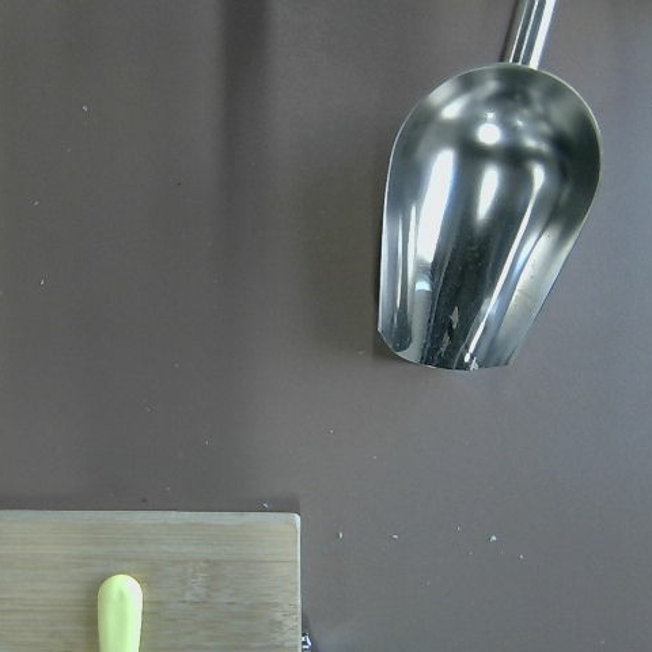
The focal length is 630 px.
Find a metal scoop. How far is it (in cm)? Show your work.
Position in the image: (489, 219)
Endpoints: (388, 165), (592, 201)
Size in the image = sqrt((592 - 388)^2 + (201 - 165)^2) = 207 px
Real size ≈ 9.7 cm
Depth = focal length * real size / size in the image = 630 * 9.7 / 207 = 29.5 cm
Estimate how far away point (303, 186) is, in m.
0.34
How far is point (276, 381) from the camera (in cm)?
33.7
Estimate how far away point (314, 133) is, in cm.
33.5
